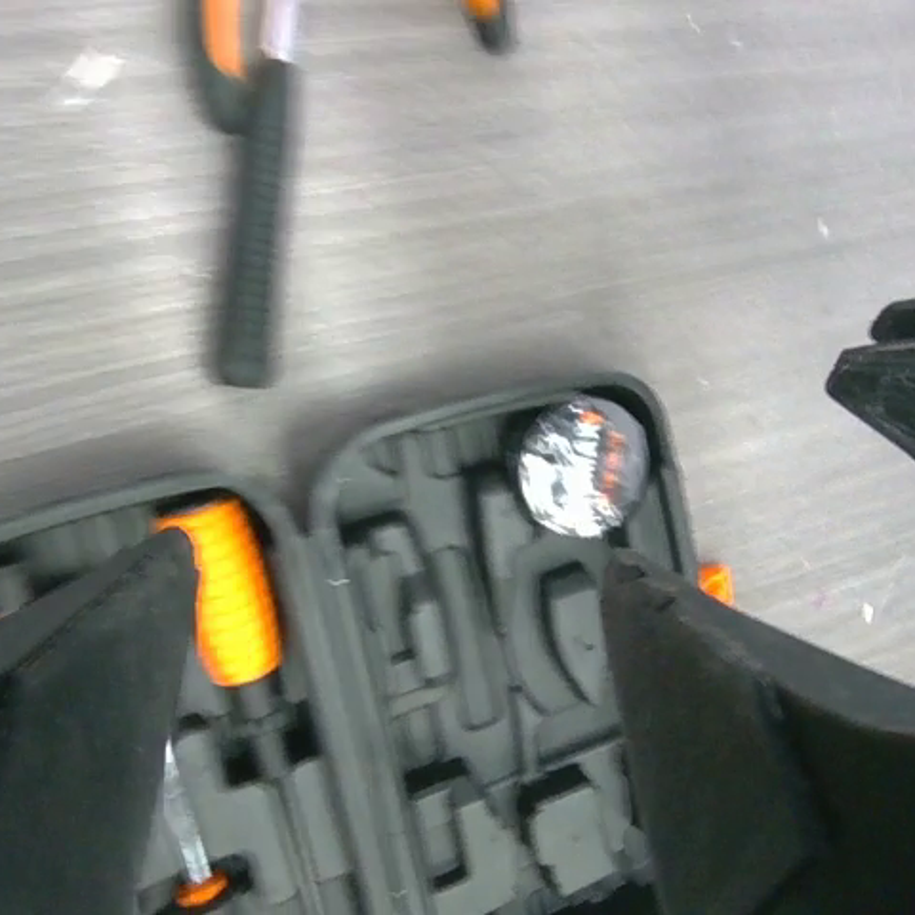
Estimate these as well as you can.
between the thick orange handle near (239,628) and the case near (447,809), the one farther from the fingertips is the case.
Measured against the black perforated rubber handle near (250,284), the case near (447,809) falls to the right in the image.
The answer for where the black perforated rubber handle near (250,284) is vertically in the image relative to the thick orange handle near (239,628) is up.
